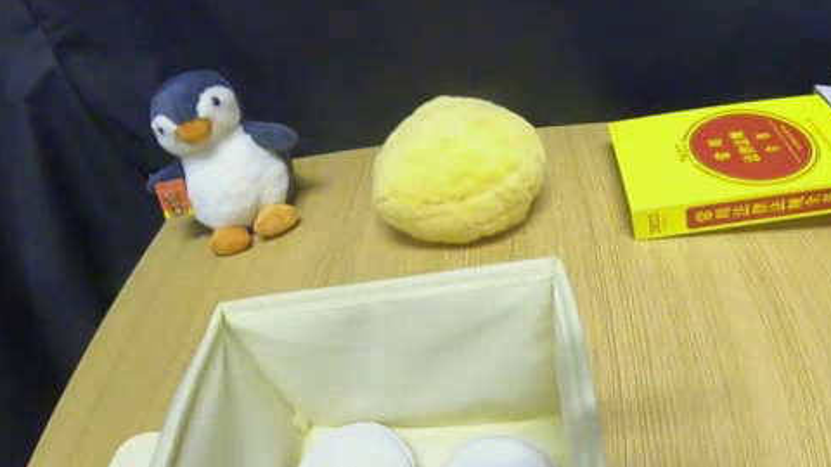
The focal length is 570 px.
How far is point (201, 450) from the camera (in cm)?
27.6
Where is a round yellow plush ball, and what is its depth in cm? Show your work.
Pixel: (457, 175)
Edges: (373, 170), (544, 170)
Span in the image = 544 - 373 = 171 px
Real span ≈ 15.9 cm
Distance from the camera = focal length × real span / span in the image = 570 × 15.9 / 171 = 53.0 cm
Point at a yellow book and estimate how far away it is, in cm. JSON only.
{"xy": [750, 163], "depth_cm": 46.4}
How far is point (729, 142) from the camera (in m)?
0.499
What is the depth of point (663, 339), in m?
0.414
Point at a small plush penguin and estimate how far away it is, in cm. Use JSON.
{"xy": [225, 149], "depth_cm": 57.8}
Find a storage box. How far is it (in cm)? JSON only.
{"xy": [442, 353], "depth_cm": 32.3}
